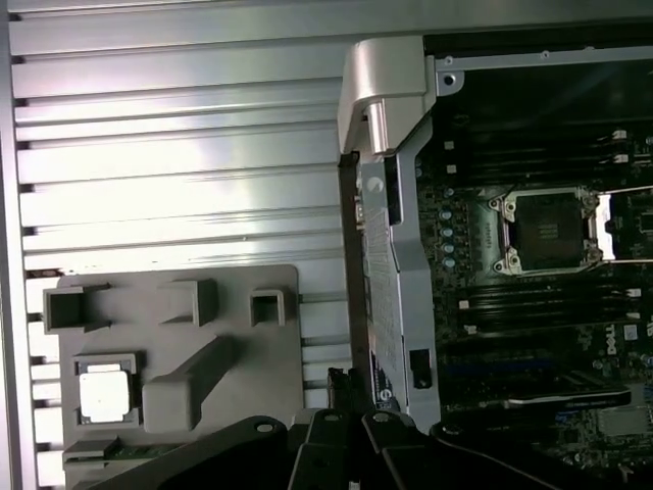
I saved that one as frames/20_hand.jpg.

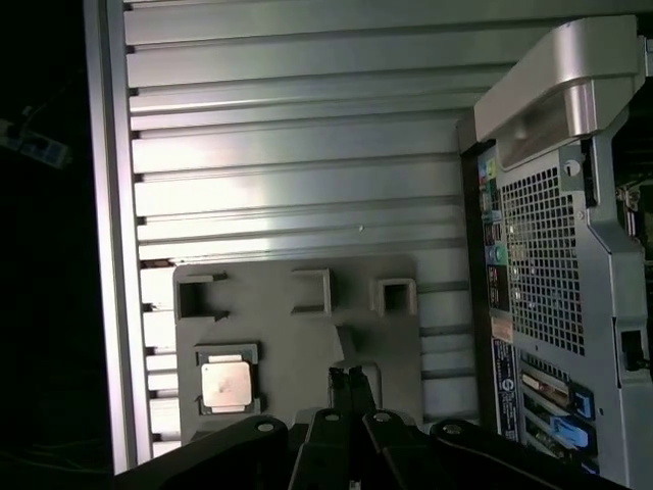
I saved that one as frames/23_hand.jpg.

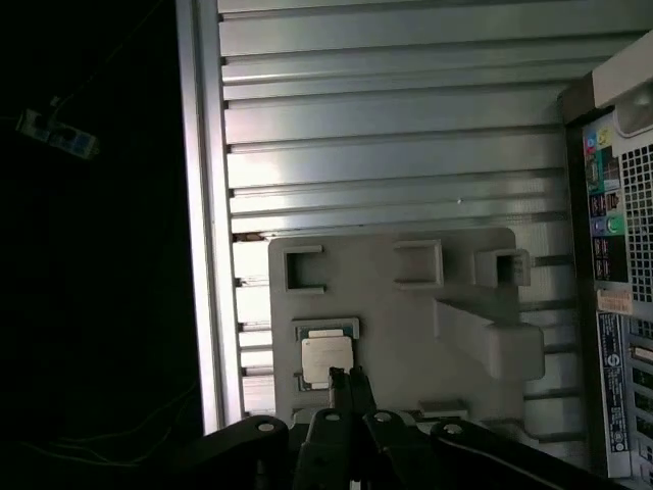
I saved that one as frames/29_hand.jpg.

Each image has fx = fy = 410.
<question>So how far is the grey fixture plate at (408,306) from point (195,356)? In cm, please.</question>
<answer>99</answer>
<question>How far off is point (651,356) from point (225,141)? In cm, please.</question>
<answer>39</answer>
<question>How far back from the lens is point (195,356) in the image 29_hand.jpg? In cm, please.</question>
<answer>119</answer>
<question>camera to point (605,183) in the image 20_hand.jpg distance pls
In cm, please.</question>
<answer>36</answer>
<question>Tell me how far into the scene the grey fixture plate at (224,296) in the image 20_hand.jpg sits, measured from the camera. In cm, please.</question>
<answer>37</answer>
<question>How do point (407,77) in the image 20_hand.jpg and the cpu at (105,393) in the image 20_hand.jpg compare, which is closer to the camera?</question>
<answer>point (407,77) in the image 20_hand.jpg</answer>
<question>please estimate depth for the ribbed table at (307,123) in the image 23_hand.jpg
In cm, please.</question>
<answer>37</answer>
